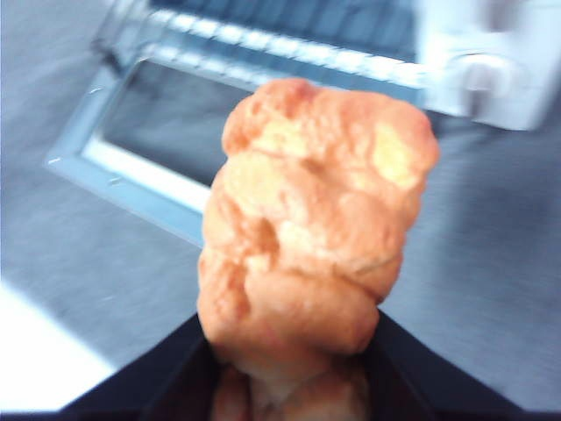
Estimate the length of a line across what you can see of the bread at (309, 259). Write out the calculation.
True size ≈ 4.4 cm
Edge pixels: (203, 234), (395, 280)
Size in the image = sqrt((395 - 203)^2 + (280 - 234)^2) = 197 px
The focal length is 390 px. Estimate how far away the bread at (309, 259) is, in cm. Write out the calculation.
Depth = focal length * true size / size in the image = 390 * 4.4 / 197 = 8.7 cm
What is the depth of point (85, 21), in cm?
47.4
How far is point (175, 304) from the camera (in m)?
0.33
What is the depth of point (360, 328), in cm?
8.3
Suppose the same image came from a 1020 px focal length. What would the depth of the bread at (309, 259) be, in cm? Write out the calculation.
Depth = focal length * true size / size in the image = 1020 * 4.4 / 197 = 22.8 cm
